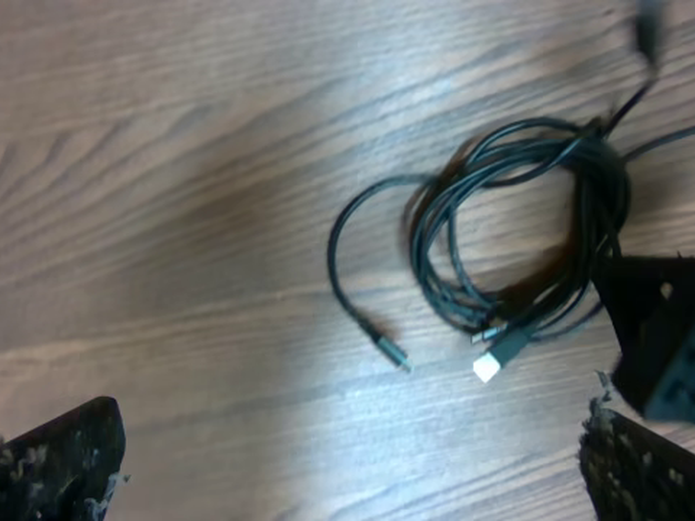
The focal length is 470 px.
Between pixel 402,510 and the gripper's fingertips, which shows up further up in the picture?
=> The gripper's fingertips
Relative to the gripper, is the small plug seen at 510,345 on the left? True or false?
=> False
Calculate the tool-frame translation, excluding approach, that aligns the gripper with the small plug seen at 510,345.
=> 10.2 centimeters to the right, 11.8 centimeters down
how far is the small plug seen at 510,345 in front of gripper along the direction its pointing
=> 18.9 centimeters
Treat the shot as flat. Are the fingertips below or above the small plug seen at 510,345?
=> Below
